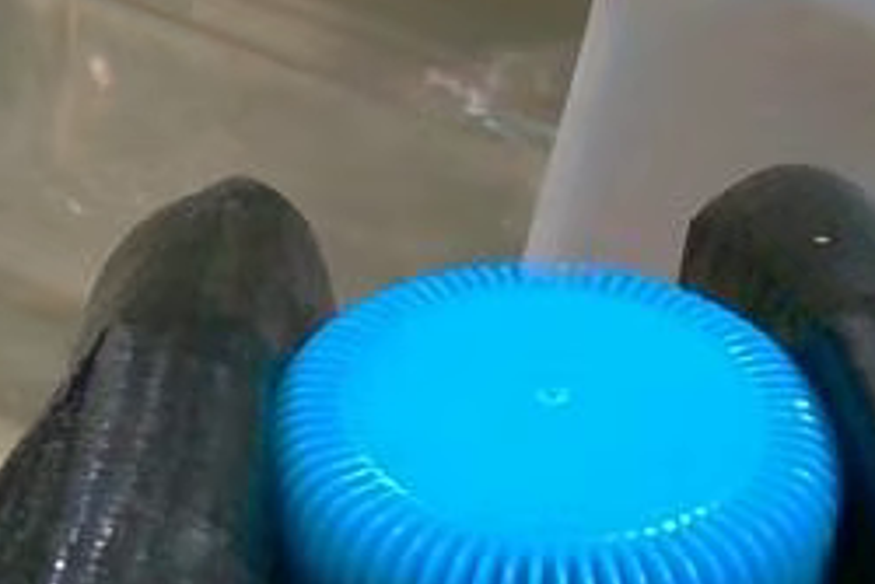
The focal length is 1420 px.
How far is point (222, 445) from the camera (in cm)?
6.8
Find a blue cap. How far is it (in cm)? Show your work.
Location: (561, 477)
Edge pixels: (285, 556), (824, 556)
Size in the image = 824 − 285 = 539 px
True size ≈ 2.6 cm
Depth = focal length × true size ÷ size in the image = 1420 × 2.6 ÷ 539 = 6.8 cm
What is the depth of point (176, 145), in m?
0.601
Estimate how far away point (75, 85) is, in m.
0.618
